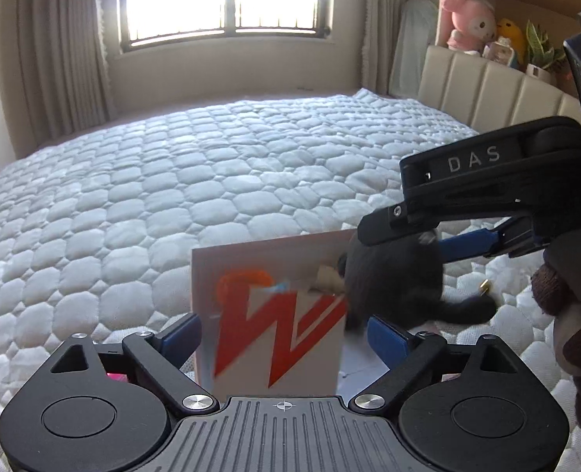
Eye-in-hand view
How far is the quilted grey bed cover at column 205, row 176 from where the picture was taken? Tell me briefly.
Answer: Roughly 0.541 meters from the viewpoint.
In terms of distance from the camera, by what margin does the surface at column 161, row 25 exceed the surface at column 134, row 170? Tell me briefly.
Answer: Around 0.732 meters deeper.
the depth at the surface at column 89, row 36? Tell me briefly.
Answer: 1.006 meters, roughly.
Let me know the depth of the padded headboard at column 489, row 87. Answer in a sentence.
Answer: It's about 0.908 meters away.
Is the surface at column 175, row 264 set back farther from the camera than the surface at column 279, row 243?
Answer: Yes
